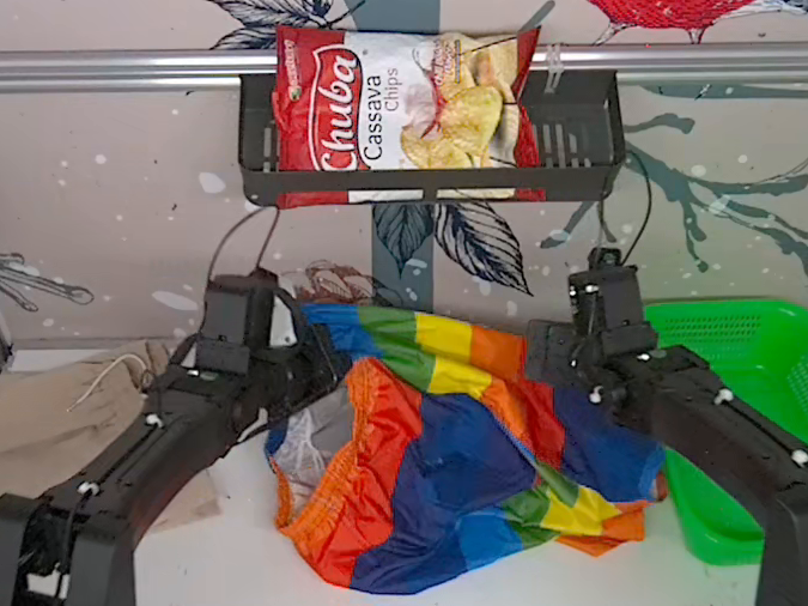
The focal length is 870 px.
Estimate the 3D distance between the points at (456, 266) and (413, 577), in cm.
46.1
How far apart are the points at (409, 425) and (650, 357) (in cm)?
32.6
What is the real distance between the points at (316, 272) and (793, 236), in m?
0.65
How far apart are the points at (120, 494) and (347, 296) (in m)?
0.72
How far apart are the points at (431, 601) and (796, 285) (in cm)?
71.2
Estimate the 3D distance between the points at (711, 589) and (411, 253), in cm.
57.5
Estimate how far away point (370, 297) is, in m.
1.26
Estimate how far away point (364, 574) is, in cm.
96.6
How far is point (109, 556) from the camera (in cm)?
53.1
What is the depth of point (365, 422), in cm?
99.0
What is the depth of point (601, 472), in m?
0.98
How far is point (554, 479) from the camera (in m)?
1.01
